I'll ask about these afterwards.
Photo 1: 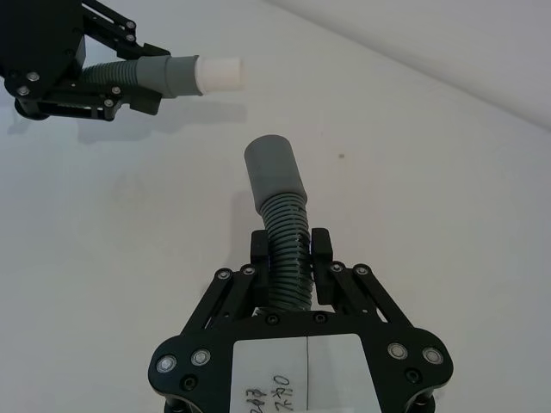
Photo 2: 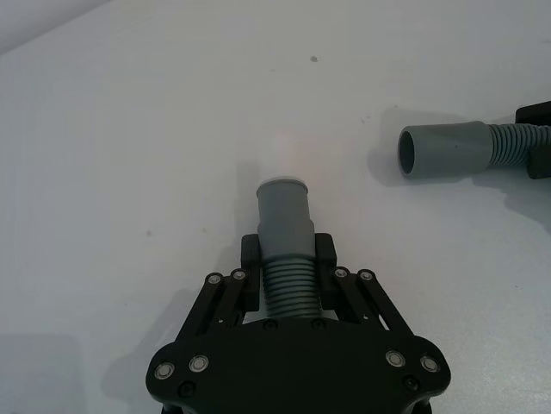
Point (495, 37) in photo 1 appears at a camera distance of 30 cm.
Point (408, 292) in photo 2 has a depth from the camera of 15 cm.
